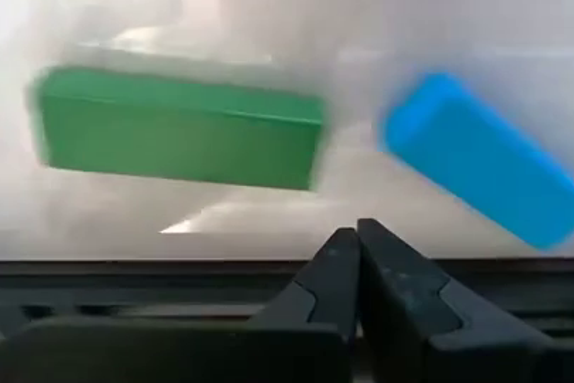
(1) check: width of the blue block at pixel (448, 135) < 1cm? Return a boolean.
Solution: False
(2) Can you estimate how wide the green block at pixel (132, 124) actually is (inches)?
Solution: 1.0
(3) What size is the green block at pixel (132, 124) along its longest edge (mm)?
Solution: 69
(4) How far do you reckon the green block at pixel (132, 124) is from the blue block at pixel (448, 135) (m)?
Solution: 0.083
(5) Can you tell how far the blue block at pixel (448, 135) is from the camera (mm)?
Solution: 126
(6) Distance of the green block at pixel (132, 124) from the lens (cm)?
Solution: 11.4
